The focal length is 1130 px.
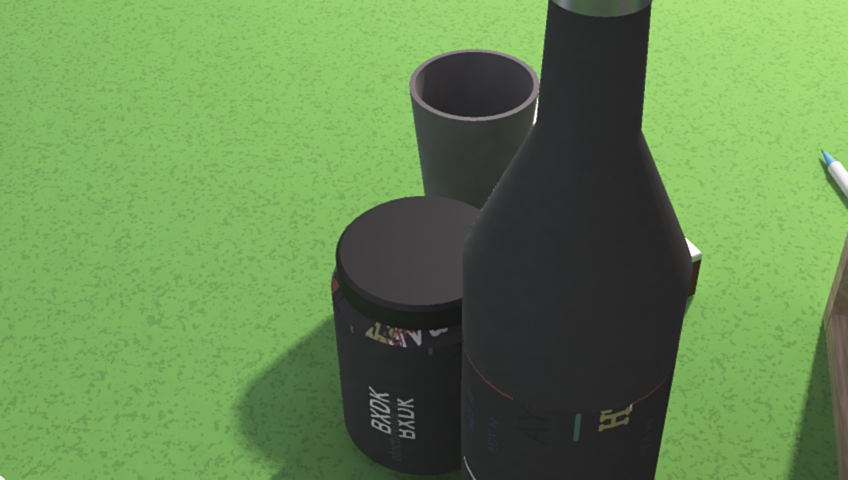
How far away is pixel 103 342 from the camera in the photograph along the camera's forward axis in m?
0.609

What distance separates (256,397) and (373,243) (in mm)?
131

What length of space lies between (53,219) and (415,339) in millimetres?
313

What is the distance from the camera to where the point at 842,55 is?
81.2cm

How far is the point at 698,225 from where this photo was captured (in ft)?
2.207

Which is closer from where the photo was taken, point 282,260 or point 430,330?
point 430,330

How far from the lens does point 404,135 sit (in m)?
0.748

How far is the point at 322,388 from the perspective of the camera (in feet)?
1.907

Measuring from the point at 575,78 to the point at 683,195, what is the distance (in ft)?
1.302

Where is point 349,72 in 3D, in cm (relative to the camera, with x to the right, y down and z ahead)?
(-5.3, -12.0, 80.8)

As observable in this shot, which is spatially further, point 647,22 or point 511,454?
point 511,454

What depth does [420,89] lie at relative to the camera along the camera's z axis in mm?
605

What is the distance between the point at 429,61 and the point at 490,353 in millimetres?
271

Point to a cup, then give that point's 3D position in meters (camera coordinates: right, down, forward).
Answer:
(470, 143), at (0.024, -0.049, 0.576)

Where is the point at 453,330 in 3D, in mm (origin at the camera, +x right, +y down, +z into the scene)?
(12, 38, 476)

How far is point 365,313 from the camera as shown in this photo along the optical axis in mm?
478

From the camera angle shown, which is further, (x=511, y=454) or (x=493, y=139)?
(x=493, y=139)

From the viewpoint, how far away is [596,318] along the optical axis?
1.136ft
